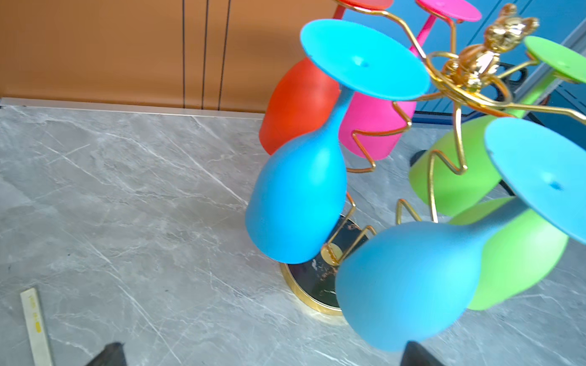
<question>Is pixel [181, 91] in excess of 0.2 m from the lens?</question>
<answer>yes</answer>
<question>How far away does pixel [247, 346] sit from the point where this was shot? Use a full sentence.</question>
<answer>By my estimate, pixel [247, 346] is 0.334 m from the camera.</answer>
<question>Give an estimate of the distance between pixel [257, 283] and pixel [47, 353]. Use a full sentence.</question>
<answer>Measured in 3D, the distance from pixel [257, 283] to pixel [47, 353] is 0.241 m.</answer>
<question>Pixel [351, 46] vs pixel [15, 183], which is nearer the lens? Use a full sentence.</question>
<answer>Of pixel [351, 46] and pixel [15, 183], the lower depth value goes to pixel [351, 46].</answer>
